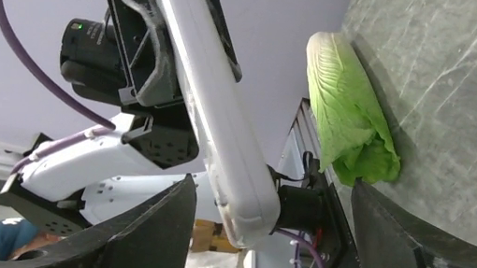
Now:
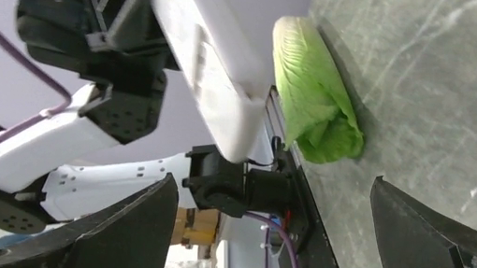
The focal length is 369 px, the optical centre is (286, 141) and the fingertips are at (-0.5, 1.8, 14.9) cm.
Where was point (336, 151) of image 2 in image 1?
[371, 174]
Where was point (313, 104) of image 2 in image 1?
[350, 127]
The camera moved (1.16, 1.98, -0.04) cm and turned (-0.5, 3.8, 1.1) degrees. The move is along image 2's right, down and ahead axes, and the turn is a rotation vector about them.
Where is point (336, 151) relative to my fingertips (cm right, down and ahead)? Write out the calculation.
In image 1: (371, 174)
Lens distortion: small
With the camera's turn undone = (371, 174) rotated by (0.5, -3.8, -1.1) degrees = (346, 169)
Parallax in y = 169 - 151 = 18 px
Pixels from centre = 169 - 141 = 28 px
Depth = (focal length * move down - pixels from centre * move ahead) / parallax = (369 * 1.98 - 28 * (-0.04)) / 18 = (730.62 - (-1.12)) / 18 = 731.74 / 18 = 40.7 cm
Right of the camera = (x - centre x) * depth / focal length = (336 - 286) * 40.7 / 369 = 5.5 cm
Down from the camera = (y - centre y) * depth / focal length = (151 - 141) * 40.7 / 369 = 1.1 cm
Offset = (right, down, depth) - fingertips = (5.5, 1.1, 40.7) - (-0.5, 1.8, 14.9) = (6.0, -0.7, 25.8) cm
Between the fingers? no
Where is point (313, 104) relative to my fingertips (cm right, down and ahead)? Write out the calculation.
In image 1: (350, 127)
Lens distortion: small
With the camera's turn undone = (350, 127) rotated by (0.5, -3.8, -1.1) degrees = (325, 123)
Parallax in y = 123 - 104 = 19 px
Pixels from centre = 123 - 141 = -18 px
Depth = (focal length * move down - pixels from centre * move ahead) / parallax = (369 * 1.98 - (-18) * (-0.04)) / 19 = (730.62 - 0.72) / 19 = 729.9 / 19 = 38.4 cm
Right of the camera = (x - centre x) * depth / focal length = (313 - 286) * 38.4 / 369 = 2.8 cm
Down from the camera = (y - centre y) * depth / focal length = (104 - 141) * 38.4 / 369 = -3.9 cm
Offset = (right, down, depth) - fingertips = (2.8, -3.9, 38.4) - (-0.5, 1.8, 14.9) = (3.3, -5.7, 23.5) cm
Between the fingers? no
